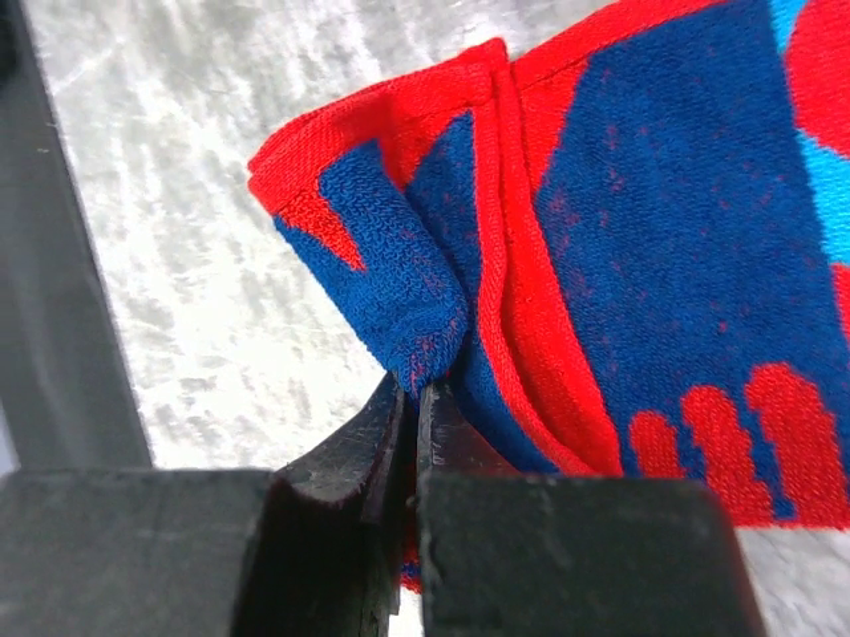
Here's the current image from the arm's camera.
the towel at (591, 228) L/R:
Right.
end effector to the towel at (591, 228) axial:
0.018m.
